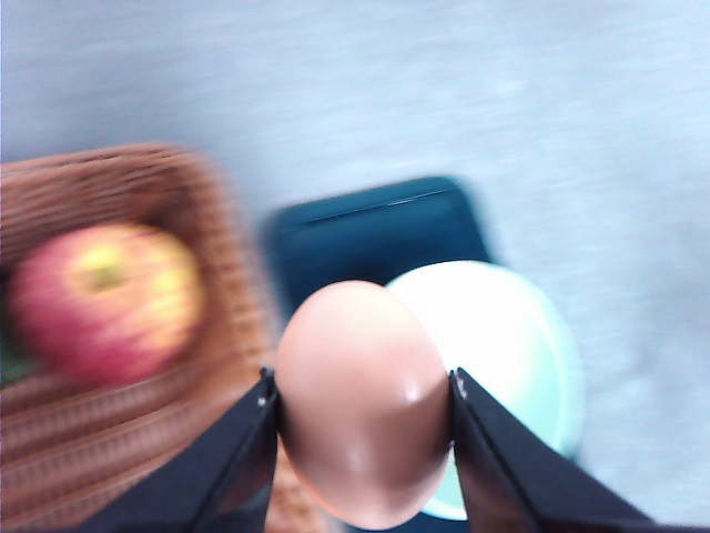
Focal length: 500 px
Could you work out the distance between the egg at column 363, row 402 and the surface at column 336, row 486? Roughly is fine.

The straight-line distance between the egg at column 363, row 402 and the surface at column 336, row 486 is 2 centimetres.

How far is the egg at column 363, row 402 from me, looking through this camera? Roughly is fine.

In this image, the depth of the egg at column 363, row 402 is roughly 11 centimetres.

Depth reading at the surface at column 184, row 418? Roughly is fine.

The range from the camera to the surface at column 184, row 418 is 27 centimetres.

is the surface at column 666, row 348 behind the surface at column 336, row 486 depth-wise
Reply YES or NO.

YES

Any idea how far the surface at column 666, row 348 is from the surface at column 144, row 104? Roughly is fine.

The distance of the surface at column 666, row 348 from the surface at column 144, row 104 is about 43 centimetres.

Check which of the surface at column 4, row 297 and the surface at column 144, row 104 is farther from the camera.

As for the surface at column 4, row 297 and the surface at column 144, row 104, the farther away is the surface at column 144, row 104.

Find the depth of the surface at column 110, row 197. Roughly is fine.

Seen from the camera, the surface at column 110, row 197 lies at a depth of 26 centimetres.

